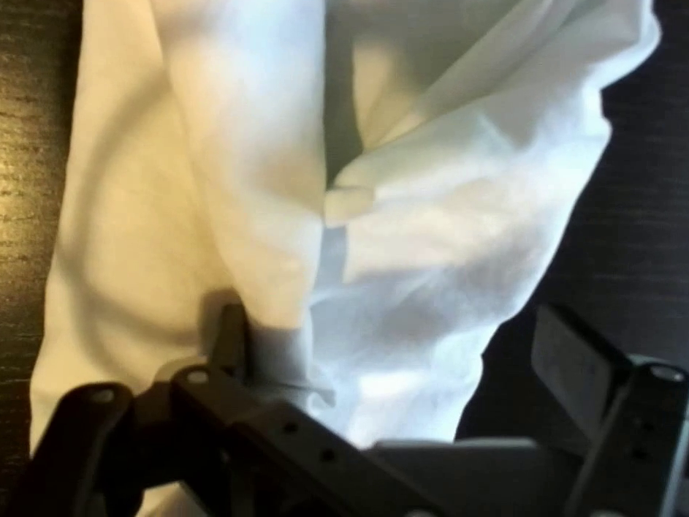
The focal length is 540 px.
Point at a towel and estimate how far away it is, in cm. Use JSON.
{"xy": [254, 137], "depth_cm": 13.7}
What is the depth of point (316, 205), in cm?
14.8
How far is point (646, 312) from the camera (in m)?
0.212
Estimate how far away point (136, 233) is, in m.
0.165
